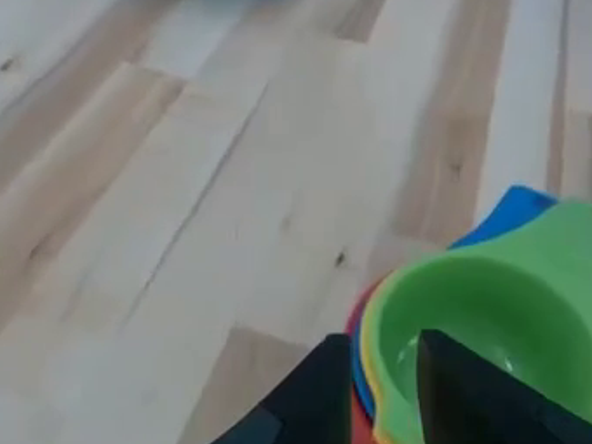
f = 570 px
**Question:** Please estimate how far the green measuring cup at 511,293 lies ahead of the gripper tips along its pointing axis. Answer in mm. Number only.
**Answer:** 80

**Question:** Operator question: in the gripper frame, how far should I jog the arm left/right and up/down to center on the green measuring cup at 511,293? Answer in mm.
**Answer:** 52 to the right, 21 down

